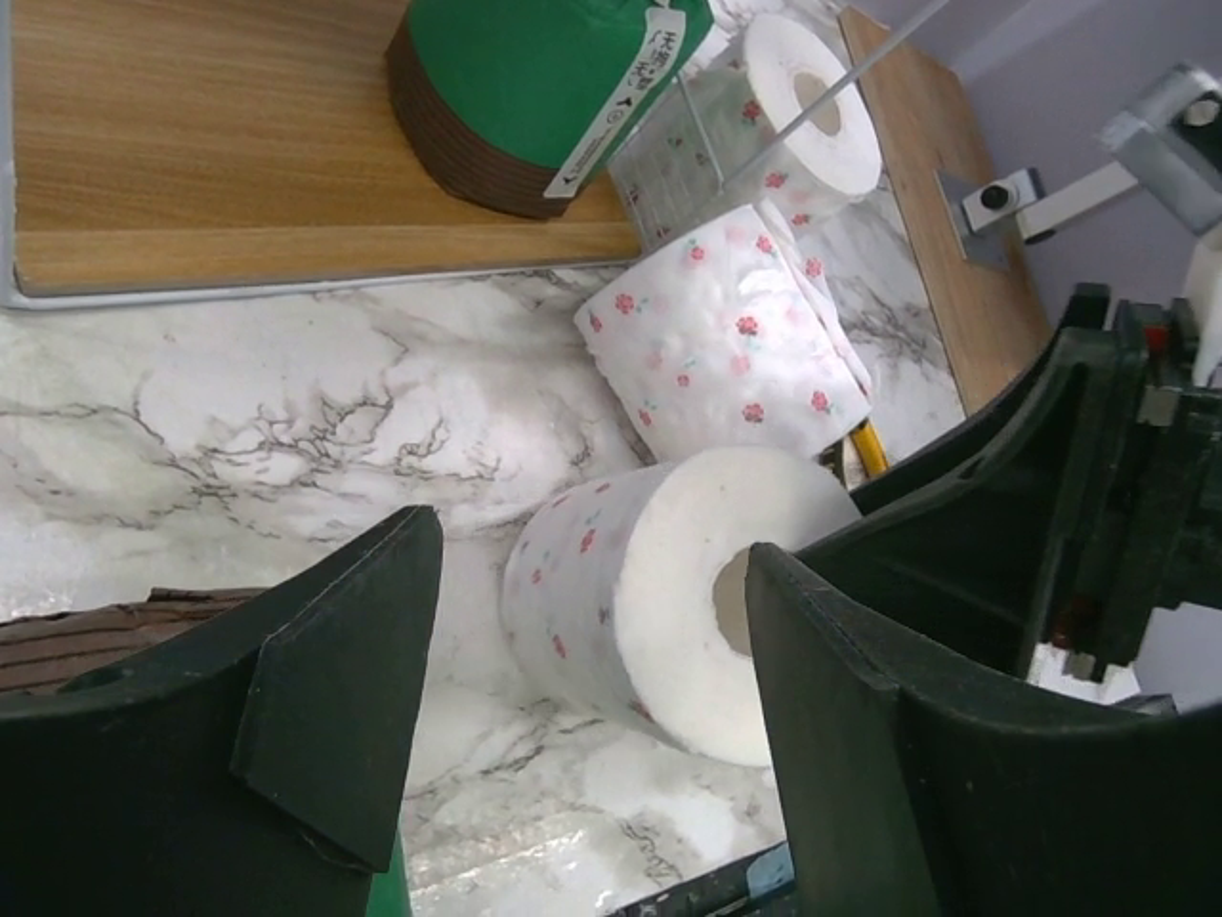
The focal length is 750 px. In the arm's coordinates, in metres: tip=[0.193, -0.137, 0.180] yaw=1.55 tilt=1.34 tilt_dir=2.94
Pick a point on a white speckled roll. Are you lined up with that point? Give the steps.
White speckled roll: at (625, 606)
Going straight down, the gripper lands at: (322, 663)
Offset right in the picture ≈ 0.056 m
Offset up in the picture ≈ 0.009 m
Picture right, in the arm's axes = (cos(yaw), sin(yaw)) = (cos(1.55), sin(1.55)) = (0.021, 1.000)
Picture up, in the arm's axes = (-sin(yaw), cos(yaw)) = (-1.000, 0.021)
Move = offset right × picture right + offset up × picture up = 0.056 × (0.021, 1.000) + 0.009 × (-1.000, 0.021) = (-0.008, 0.056) m
Target = tip + move = (0.193, -0.137) + (-0.008, 0.056) = (0.185, -0.081) m
Distance to move = √((-0.008)² + 0.056²) = 0.057 m
Lined up (within 0.02 m)? 0.057 ≥ 0.02, so no
